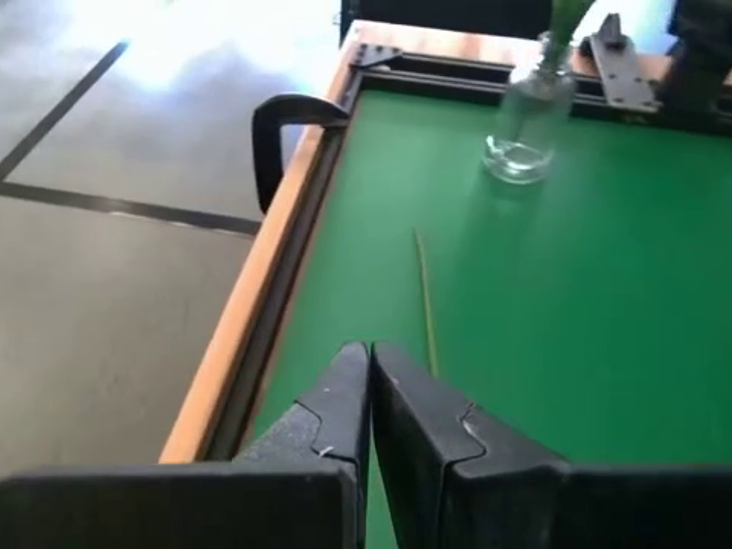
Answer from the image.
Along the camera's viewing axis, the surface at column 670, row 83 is 22.4 inches out.
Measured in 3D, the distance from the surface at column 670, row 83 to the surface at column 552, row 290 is 12.8 inches.
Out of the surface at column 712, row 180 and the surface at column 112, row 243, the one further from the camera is the surface at column 112, row 243.
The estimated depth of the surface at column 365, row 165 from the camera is 19.8 inches.
